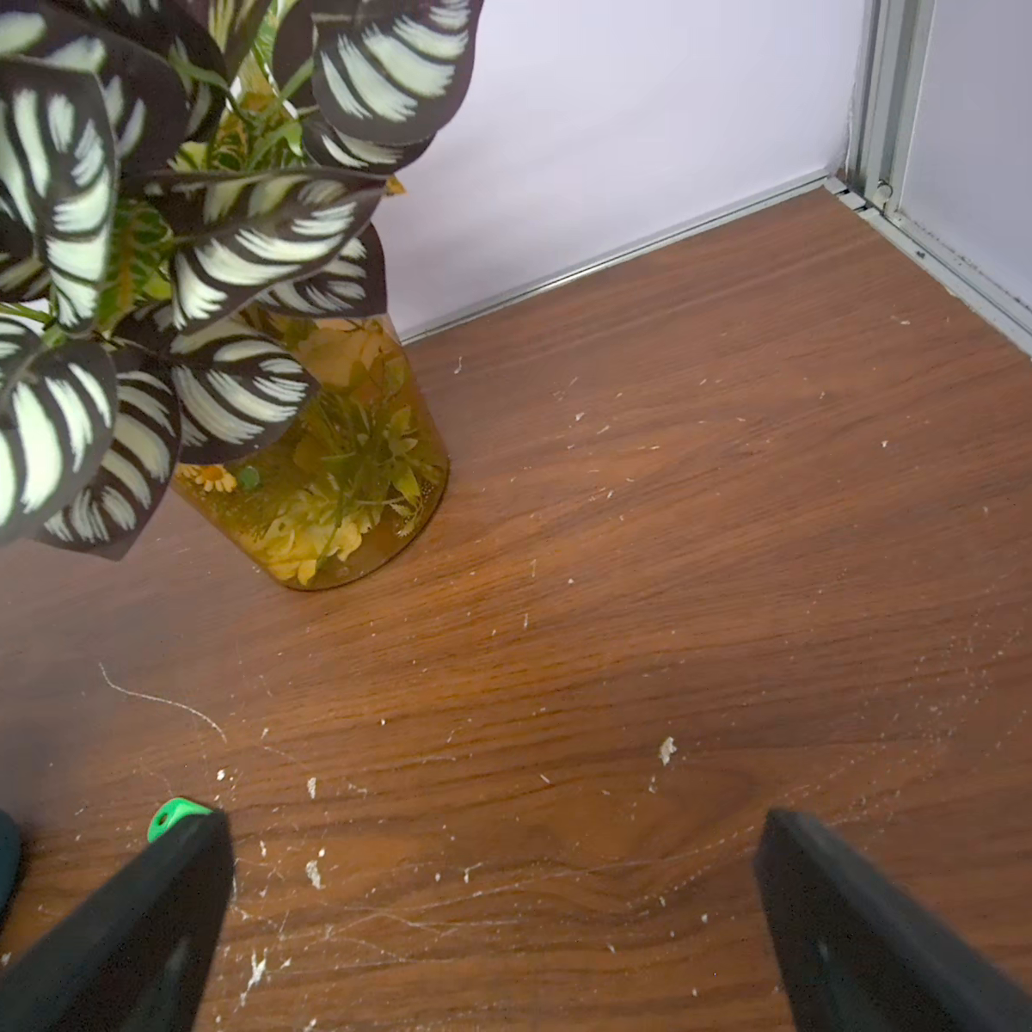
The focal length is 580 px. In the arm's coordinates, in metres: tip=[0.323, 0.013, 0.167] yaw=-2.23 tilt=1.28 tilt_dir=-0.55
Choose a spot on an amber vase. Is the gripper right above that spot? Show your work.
Amber vase: pixel (327, 503)
Spot straight below the gripper: (632, 1003)
Gap right in the image ≈ -0.120 m
Gap up in the image ≈ 0.202 m
Image right, in the arm's axes = (cos(yaw), sin(yaw)) = (cos(-2.23), sin(-2.23)) = (-0.612, -0.790)
Image up, in the arm's axes = (-sin(yaw), cos(yaw)) = (0.790, -0.612)
Move = gap right · image right + gap up · image up = -0.120 · (-0.612, -0.790) + 0.202 · (0.790, -0.612) = (0.233, -0.029) m
Goal = tip + move = (0.323, 0.013) + (0.233, -0.029) = (0.556, -0.016) m
Length of the move = √(0.233² + (-0.029)²) = 0.235 m
Lined up (within 0.02 m)? 0.235 ≥ 0.02, so no
